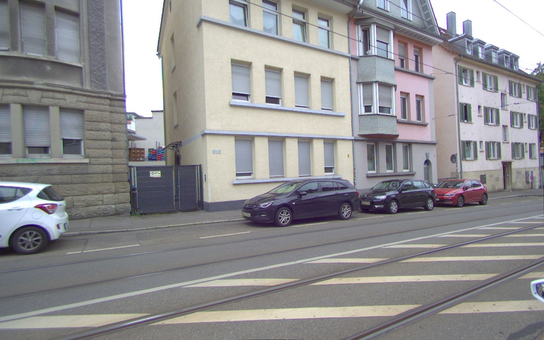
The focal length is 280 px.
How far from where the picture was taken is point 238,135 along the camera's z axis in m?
12.6

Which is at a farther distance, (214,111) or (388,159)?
(388,159)

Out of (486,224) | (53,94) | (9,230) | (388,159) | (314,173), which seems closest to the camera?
(9,230)

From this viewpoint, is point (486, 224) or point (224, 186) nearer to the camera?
point (486, 224)

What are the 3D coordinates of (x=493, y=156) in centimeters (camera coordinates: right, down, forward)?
(1991, -132, 2527)

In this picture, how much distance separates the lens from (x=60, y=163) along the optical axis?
917cm

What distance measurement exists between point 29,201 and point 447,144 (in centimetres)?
2531

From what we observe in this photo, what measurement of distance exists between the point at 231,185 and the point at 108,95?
5669 millimetres

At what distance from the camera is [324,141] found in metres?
15.3

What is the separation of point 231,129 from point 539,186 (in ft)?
107

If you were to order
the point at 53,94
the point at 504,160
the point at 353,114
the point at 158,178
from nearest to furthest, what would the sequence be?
the point at 53,94 < the point at 158,178 < the point at 353,114 < the point at 504,160

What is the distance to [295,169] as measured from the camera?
13.9 metres

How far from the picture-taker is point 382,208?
11.8 m

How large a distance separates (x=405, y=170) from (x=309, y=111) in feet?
27.7

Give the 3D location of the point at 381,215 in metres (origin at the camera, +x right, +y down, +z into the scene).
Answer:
(4.05, 1.59, 10.53)

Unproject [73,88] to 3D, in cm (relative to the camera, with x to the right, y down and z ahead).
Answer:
(-677, -271, 941)

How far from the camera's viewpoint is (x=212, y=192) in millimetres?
11700

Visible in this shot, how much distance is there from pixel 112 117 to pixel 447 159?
2329cm

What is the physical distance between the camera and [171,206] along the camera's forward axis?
38.1ft

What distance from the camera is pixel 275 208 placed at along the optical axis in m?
8.75

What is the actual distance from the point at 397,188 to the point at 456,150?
13483mm

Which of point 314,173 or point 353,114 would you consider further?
point 353,114

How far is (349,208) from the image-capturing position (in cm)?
1044
